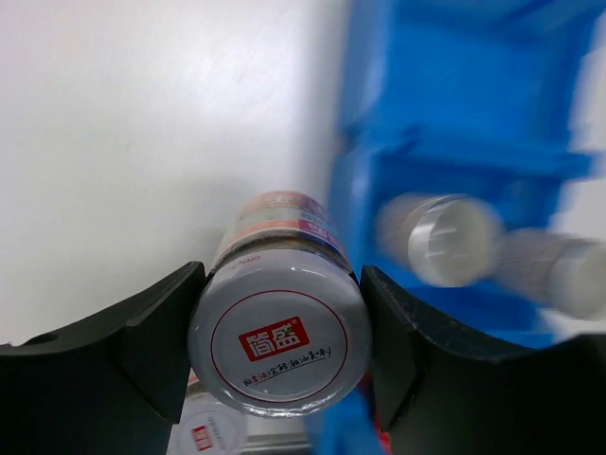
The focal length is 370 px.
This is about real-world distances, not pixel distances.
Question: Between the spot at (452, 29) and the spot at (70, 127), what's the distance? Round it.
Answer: around 15 inches

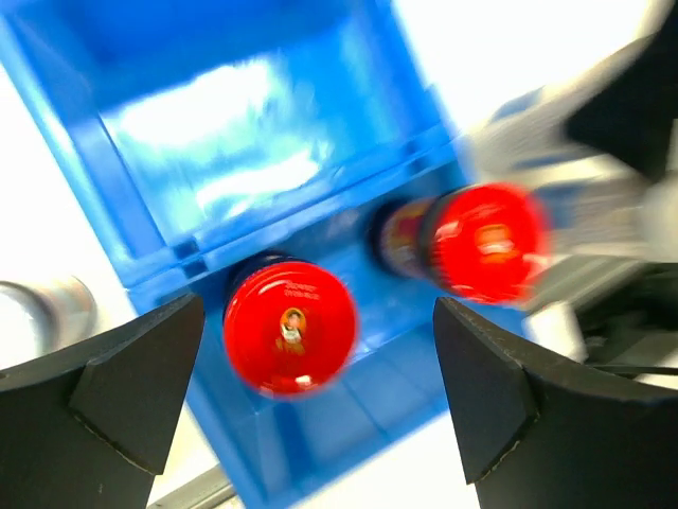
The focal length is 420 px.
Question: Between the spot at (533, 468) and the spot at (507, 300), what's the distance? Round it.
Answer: around 6 inches

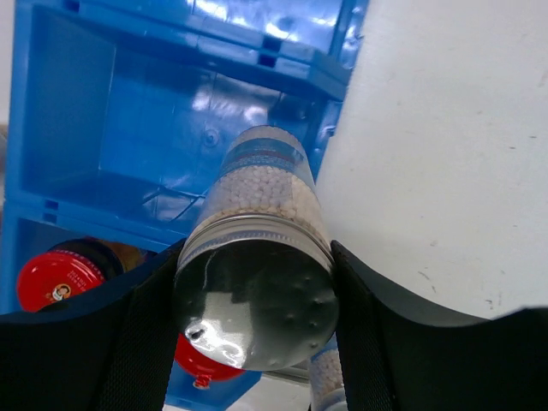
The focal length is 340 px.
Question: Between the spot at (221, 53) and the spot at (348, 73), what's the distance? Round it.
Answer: around 4 inches

